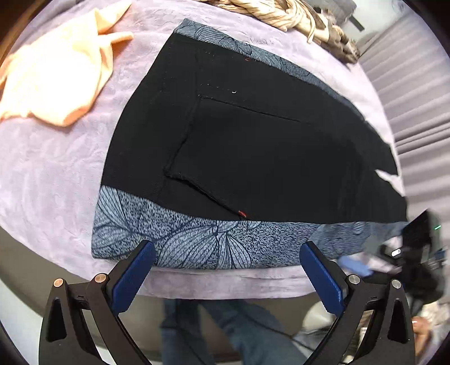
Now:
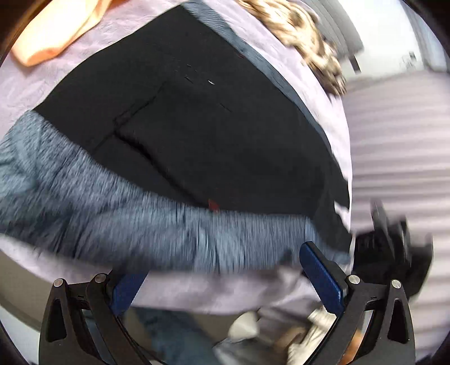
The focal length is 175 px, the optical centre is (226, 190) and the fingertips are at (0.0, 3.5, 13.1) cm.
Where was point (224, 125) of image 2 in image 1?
[253, 130]
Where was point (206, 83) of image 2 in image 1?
[230, 96]
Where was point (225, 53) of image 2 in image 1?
[236, 62]
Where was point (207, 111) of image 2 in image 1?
[239, 123]
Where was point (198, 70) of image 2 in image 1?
[219, 87]
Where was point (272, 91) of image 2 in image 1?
[291, 82]
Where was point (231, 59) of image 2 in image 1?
[243, 66]
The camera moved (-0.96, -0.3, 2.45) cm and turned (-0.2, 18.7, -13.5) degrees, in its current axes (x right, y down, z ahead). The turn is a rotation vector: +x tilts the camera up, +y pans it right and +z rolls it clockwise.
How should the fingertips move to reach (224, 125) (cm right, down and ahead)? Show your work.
Same point in image 1: (253, 130)
Lens distortion: too large to triangulate
Depth by eye ≈ 17.9 cm
Right of the camera ≈ -0.3 cm
Down from the camera ≈ -7.1 cm
From the fingertips = (right, down, depth) − fingertips = (-0.3, -7.1, 17.9) − (0.0, 3.5, 13.1) = (-0.3, -10.6, 4.8) cm
Would closing now pinch that exact spot? no
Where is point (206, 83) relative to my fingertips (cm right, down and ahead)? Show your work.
Same point in image 1: (230, 96)
Lens distortion: too large to triangulate
Depth by eye ≈ 17.4 cm
Right of the camera ≈ -2.4 cm
Down from the camera ≈ -12.5 cm
From the fingertips = (right, down, depth) − fingertips = (-2.4, -12.5, 17.4) − (0.0, 3.5, 13.1) = (-2.4, -16.0, 4.3) cm
Would closing now pinch that exact spot? no
